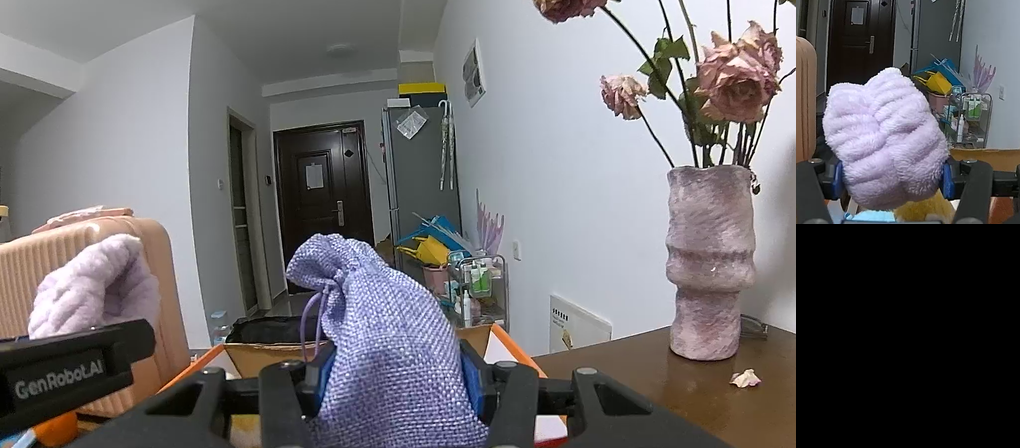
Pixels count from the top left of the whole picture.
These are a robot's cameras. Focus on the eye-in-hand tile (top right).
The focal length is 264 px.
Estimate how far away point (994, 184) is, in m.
0.095
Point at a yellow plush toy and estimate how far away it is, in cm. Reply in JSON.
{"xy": [923, 209], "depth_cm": 21.5}
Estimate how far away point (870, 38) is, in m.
4.563
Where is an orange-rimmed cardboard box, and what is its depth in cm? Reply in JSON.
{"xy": [990, 154], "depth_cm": 41.3}
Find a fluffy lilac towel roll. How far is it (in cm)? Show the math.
Position in the image: (885, 135)
Opposite edges: (839, 160), (934, 118)
Size in the image = √((934 - 839)² + (160 - 118)²) = 104 px
Actual size ≈ 4.9 cm
Depth = focal length × actual size / size in the image = 264 × 4.9 / 104 = 12.4 cm
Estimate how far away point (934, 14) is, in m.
2.818
